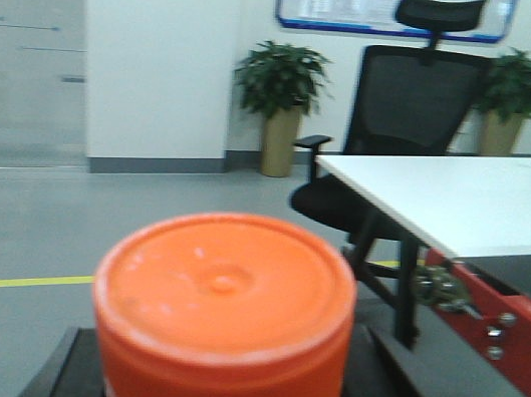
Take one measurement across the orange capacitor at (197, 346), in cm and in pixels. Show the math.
True size: about 4.0 cm
Endpoints: (99, 346), (348, 346)
Apparent size = 348 - 99 = 249 px
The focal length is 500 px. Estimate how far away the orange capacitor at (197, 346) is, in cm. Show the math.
Depth = focal length * true size / apparent size = 500 * 4.0 / 249 = 8.0 cm
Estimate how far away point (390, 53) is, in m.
2.096
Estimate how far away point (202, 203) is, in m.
3.141
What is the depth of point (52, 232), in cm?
254.1
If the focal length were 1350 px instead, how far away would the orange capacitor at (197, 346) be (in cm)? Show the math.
Depth = focal length * true size / apparent size = 1350 * 4.0 / 249 = 21.7 cm
